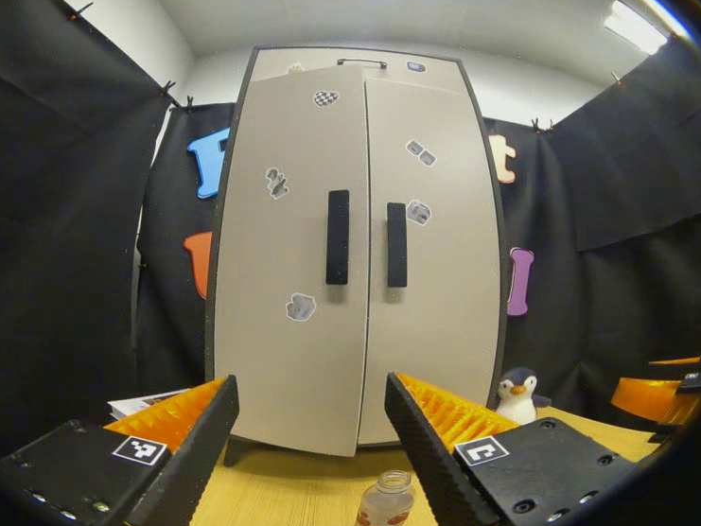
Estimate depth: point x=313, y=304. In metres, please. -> 0.412 metres
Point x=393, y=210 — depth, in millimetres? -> 402 millimetres
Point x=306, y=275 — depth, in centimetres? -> 41.8 centimetres
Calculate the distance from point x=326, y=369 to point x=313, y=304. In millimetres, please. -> 107 millimetres
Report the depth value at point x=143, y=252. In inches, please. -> 36.5 inches
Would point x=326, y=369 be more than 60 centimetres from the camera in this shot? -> No
